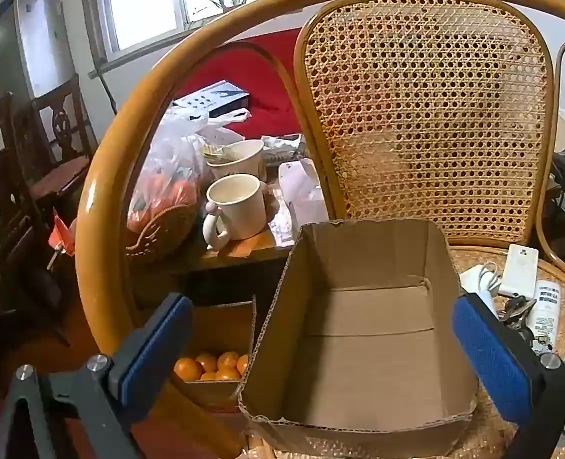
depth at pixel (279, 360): 0.265 m
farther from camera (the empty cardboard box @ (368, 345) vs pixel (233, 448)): the empty cardboard box @ (368, 345)
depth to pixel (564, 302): 0.260 m
